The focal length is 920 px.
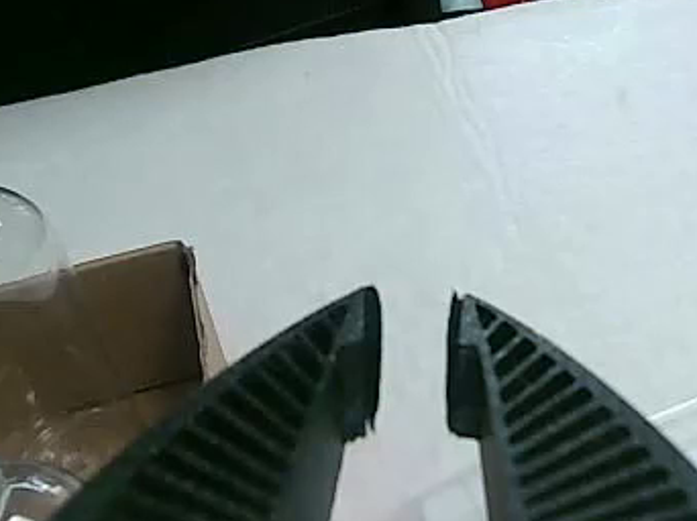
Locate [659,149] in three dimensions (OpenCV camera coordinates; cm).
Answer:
(12.1, -4.3, 34.5)

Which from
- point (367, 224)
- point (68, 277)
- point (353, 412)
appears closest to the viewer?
point (353, 412)

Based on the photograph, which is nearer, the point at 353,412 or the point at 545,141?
the point at 353,412

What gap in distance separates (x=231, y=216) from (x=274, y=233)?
0.075ft

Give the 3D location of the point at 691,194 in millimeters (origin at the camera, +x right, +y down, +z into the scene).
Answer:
(124, -24, 321)

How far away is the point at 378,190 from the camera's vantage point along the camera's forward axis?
0.359 m

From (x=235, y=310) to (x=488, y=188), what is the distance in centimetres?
10.4

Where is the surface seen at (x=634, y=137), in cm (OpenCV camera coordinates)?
(11.4, -4.9, 35.4)

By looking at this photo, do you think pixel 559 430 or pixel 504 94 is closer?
pixel 559 430

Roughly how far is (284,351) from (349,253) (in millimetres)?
213

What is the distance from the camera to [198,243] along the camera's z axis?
0.355m

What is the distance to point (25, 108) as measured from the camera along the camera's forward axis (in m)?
0.461

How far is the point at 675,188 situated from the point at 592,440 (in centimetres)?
24.8

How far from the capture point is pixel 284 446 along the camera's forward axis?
104mm

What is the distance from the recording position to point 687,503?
0.294 ft

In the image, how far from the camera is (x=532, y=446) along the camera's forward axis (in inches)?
3.98

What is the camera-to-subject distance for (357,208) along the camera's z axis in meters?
0.352

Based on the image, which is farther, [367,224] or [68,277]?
[367,224]

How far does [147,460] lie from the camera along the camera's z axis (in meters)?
0.100

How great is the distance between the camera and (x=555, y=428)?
0.340 feet

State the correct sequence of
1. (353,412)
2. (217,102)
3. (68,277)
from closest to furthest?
(353,412)
(68,277)
(217,102)

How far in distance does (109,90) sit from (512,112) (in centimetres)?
20.1

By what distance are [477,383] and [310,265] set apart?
0.696ft
